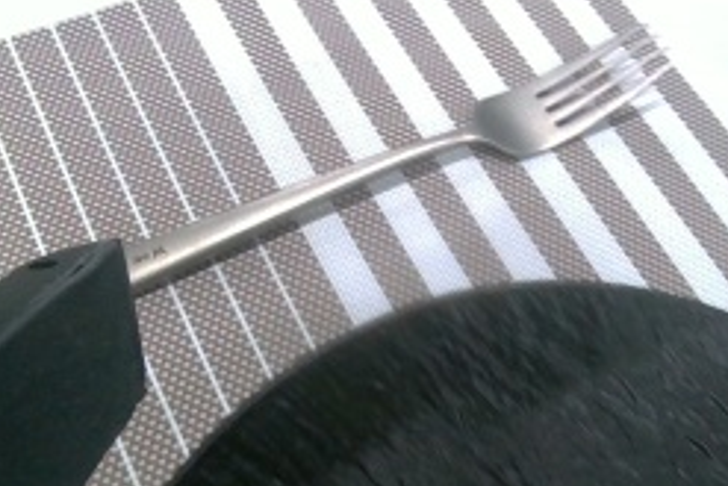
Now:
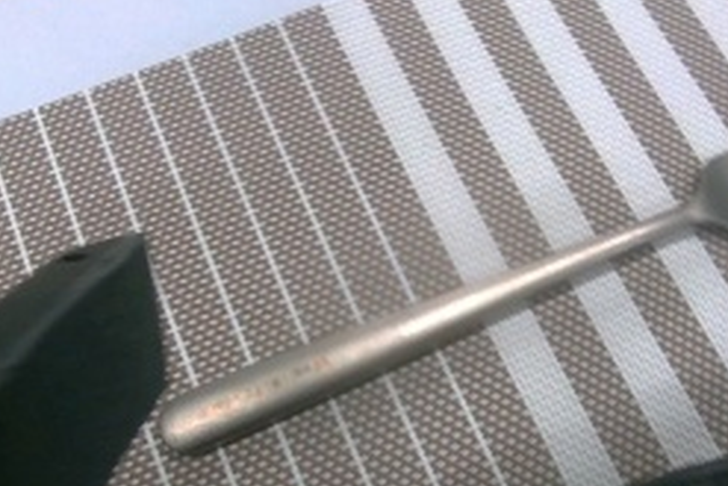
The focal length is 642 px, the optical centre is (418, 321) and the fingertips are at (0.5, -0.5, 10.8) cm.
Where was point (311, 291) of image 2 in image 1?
[150, 191]
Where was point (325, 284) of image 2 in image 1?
[162, 186]
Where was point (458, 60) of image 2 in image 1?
[282, 26]
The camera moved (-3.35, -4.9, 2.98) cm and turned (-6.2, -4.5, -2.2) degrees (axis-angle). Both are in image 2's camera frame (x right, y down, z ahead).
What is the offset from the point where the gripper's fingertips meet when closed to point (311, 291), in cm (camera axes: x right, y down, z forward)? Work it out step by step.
In image 1: (150, 191)
Lens distortion: small
Corrected for the turn = (150, 191) rotated by (6.2, 4.5, 2.2) degrees = (207, 112)
Shift in y = 112 − 291 = -179 px
Pixels from centre = 112 − 321 = -209 px
Depth = (focal length × move down − pixels from centre × move ahead) ÷ shift = (642 × (-4.9) − (-209) × 2.98) ÷ (-179) = (-3145.8 − (-622.82)) ÷ (-179) = -2522.98 ÷ (-179) = 14.1 cm
Right of the camera = (x − centre x) × depth ÷ focal length = (311 − 418) × 14.1 ÷ 642 = -2.4 cm
Down from the camera = (y − centre y) × depth ÷ focal length = (291 − 321) × 14.1 ÷ 642 = -0.7 cm
From the fingertips = (right, down, depth) − fingertips = (-2.4, -0.7, 14.1) − (0.5, -0.5, 10.8) = (-2.9, -0.2, 3.3) cm
Between the fingers? no
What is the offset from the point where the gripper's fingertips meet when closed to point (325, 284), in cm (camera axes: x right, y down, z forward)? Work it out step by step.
In image 1: (162, 186)
Lens distortion: small
Corrected for the turn = (162, 186) rotated by (6.2, 4.5, 2.2) degrees = (219, 107)
Shift in y = 107 − 284 = -177 px
Pixels from centre = 107 − 321 = -214 px
Depth = (focal length × move down − pixels from centre × move ahead) ÷ shift = (642 × (-4.9) − (-214) × 2.98) ÷ (-177) = (-3145.8 − (-637.72)) ÷ (-177) = -2508.08 ÷ (-177) = 14.2 cm
Right of the camera = (x − centre x) × depth ÷ focal length = (325 − 418) × 14.2 ÷ 642 = -2.1 cm
Down from the camera = (y − centre y) × depth ÷ focal length = (284 − 321) × 14.2 ÷ 642 = -0.8 cm
From the fingertips = (right, down, depth) − fingertips = (-2.1, -0.8, 14.2) − (0.5, -0.5, 10.8) = (-2.6, -0.3, 3.4) cm
Between the fingers? no
